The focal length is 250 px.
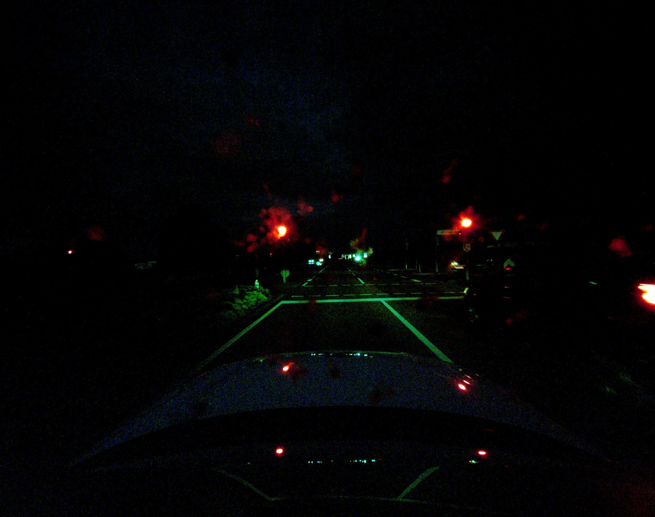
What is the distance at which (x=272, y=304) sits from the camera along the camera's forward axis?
827 centimetres

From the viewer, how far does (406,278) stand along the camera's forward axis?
17150 millimetres

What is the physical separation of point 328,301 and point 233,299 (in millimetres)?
3085

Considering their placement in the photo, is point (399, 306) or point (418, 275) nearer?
point (399, 306)

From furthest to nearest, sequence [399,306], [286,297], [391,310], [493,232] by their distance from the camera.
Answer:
[493,232]
[286,297]
[399,306]
[391,310]

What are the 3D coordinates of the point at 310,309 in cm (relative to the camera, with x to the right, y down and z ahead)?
(-64, 153, 732)

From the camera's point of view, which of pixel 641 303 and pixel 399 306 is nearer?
pixel 641 303

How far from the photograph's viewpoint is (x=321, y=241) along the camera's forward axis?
39307 mm

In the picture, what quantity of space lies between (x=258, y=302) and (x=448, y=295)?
274 inches

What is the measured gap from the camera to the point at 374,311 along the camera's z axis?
22.2 ft

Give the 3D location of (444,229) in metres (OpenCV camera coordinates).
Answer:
(9.86, -2.38, 21.59)

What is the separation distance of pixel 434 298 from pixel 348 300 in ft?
10.0

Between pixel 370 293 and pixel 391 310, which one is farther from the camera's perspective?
pixel 370 293

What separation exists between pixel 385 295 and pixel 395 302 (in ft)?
4.39

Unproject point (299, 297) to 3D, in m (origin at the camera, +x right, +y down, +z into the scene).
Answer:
(-1.30, 1.57, 9.60)

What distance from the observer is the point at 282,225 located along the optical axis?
48.9ft

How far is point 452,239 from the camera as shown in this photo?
1437 cm

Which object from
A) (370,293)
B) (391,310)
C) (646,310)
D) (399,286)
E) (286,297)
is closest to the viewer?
(646,310)

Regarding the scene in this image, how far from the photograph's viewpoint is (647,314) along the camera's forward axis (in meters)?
2.26

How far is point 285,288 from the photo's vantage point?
42.0 feet

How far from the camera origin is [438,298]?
865cm

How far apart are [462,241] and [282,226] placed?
10.5m

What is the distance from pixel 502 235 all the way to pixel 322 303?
12.1 metres
